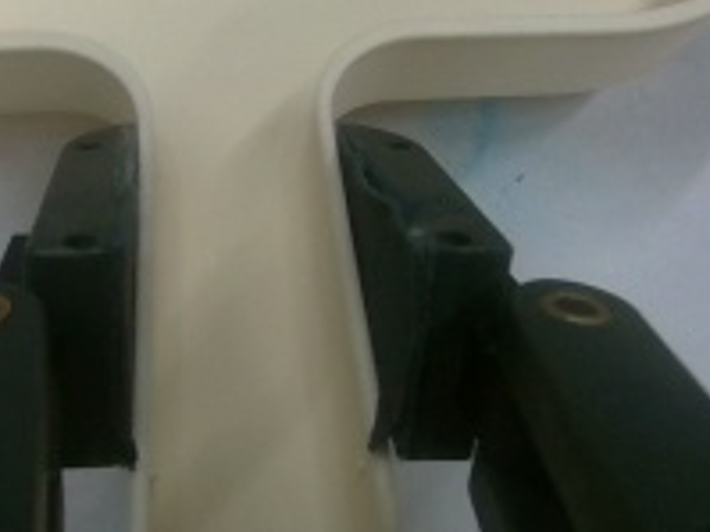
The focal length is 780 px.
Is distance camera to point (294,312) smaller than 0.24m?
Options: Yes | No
Yes
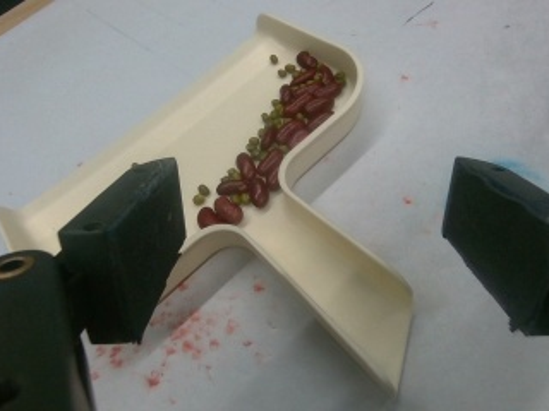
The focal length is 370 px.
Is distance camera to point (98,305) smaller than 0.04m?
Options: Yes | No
No
